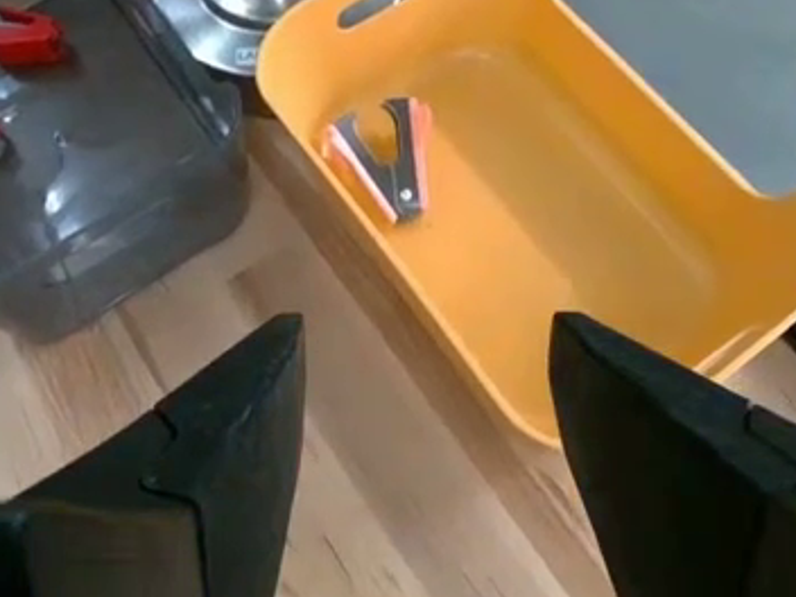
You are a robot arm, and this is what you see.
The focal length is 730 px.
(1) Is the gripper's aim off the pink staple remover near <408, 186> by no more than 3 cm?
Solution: No.
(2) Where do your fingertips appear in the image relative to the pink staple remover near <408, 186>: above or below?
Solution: Below.
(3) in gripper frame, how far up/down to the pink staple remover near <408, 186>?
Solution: 4.7 cm down.
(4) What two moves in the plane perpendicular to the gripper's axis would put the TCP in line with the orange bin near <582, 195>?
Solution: 8.7 cm right, 5.4 cm down.
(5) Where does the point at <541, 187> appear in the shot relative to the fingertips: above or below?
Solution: Above.
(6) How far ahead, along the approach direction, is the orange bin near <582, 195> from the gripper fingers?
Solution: Approx. 22.4 cm.
